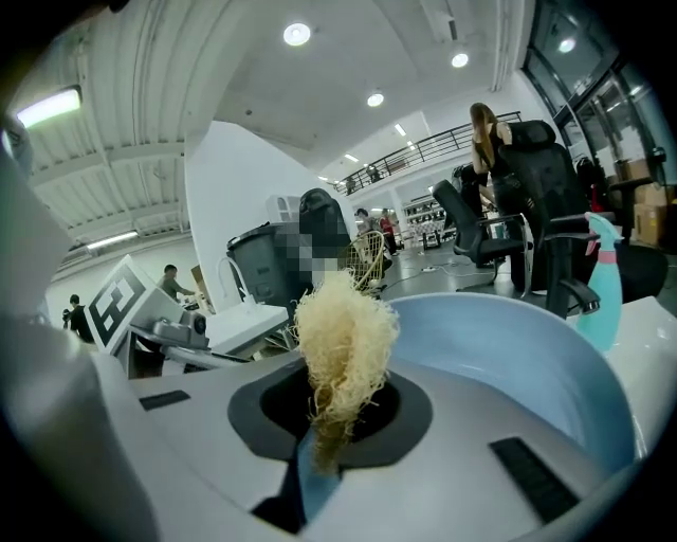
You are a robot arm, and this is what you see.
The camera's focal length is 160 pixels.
How far does the point at (367, 159) lie from the point of view of this shot? Measure in m. Answer: about 5.37 m
Figure out whether the point at (251, 152) or the point at (271, 273) is nearer the camera. Answer: the point at (271, 273)
Please estimate how far the point at (420, 146) lies from the point at (367, 159). Measure in m. Answer: about 2.01 m
Estimate the distance between the camera and the point at (454, 161). Measure in m. Answer: about 3.61 m
